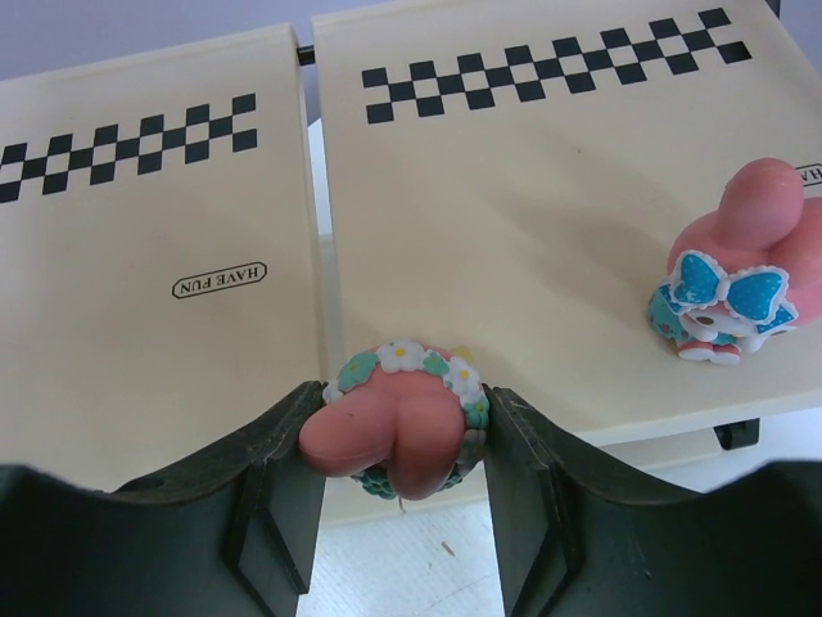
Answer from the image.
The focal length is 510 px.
Which way, left or right, would I slide the gripper in a photo edit to move it toward the figurine at (740, 286)?

right

Which side of the black oval-outlined label at (249, 273), left or right in the camera view, faces away from the figurine at (740, 286)?

left

Was the camera aimed too far left to have the black oval-outlined label at (249, 273) centred?

no

If the figurine at (740, 286) and the black oval-outlined label at (249, 273) swapped places, would the figurine at (740, 286) look bigger to the camera afterward?

no

